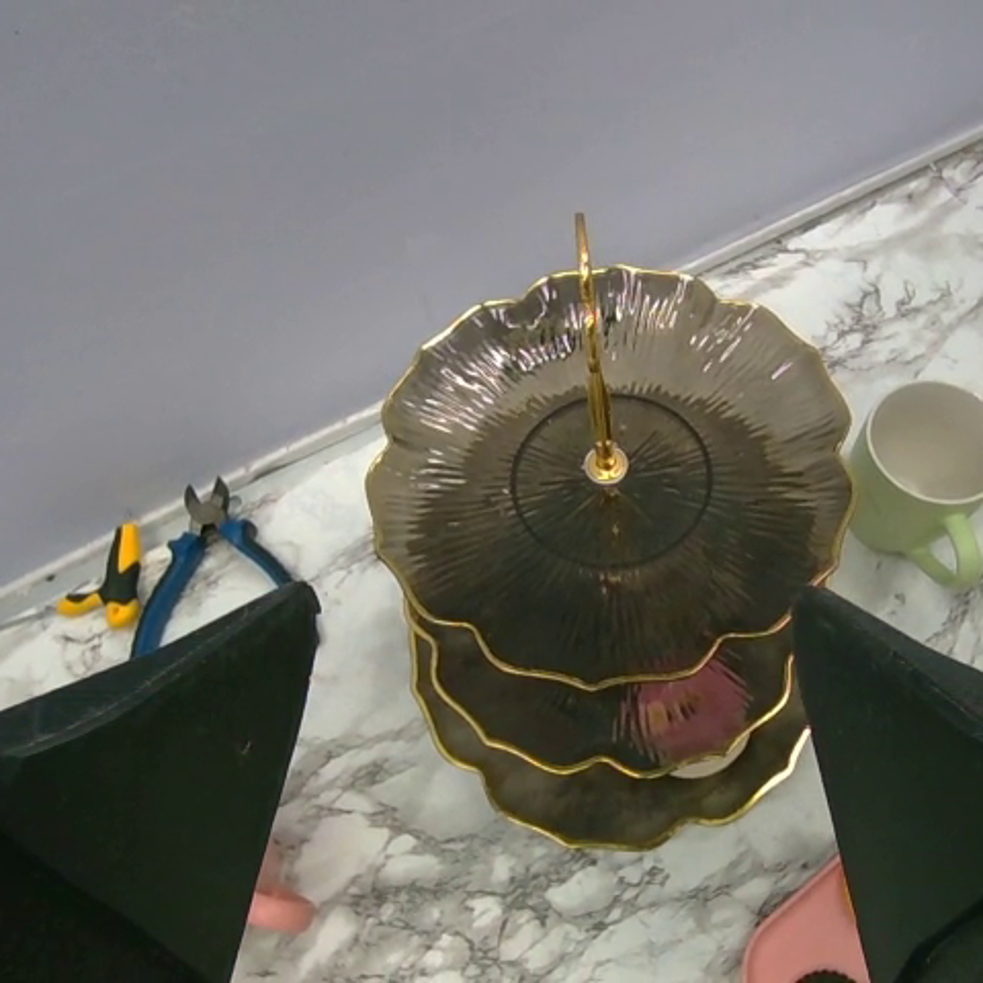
[request] If the right half of the photo were blacked out, could you still see the smooth pale-green mug?
[a] no
[b] yes
[reply] [a] no
[request] Should someone who says the smooth pale-green mug appears left of the gripper in the wrist camera view be corrected?
[a] no
[b] yes
[reply] [b] yes
